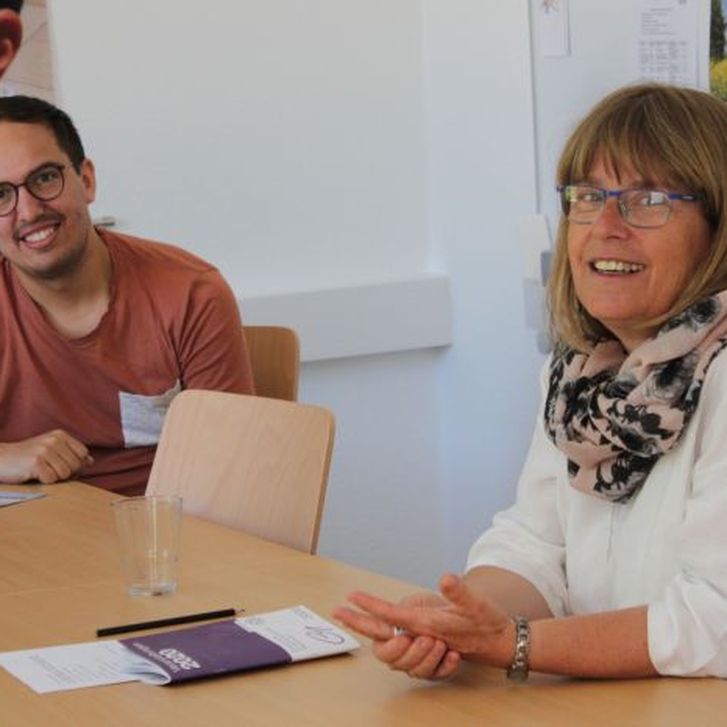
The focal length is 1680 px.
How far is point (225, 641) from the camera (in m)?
1.798
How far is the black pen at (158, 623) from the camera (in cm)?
193.4
